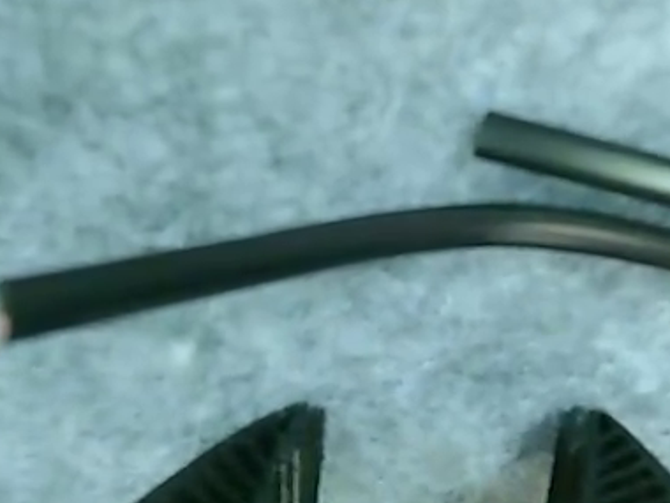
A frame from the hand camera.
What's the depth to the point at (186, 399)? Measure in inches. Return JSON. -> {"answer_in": 6.7}
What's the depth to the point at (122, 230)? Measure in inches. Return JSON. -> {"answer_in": 6.0}
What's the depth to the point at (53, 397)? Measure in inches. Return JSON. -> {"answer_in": 6.7}
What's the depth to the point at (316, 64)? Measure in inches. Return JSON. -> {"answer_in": 5.5}
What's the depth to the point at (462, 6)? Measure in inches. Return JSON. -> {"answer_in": 5.3}
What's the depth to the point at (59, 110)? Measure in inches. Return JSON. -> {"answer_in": 5.6}
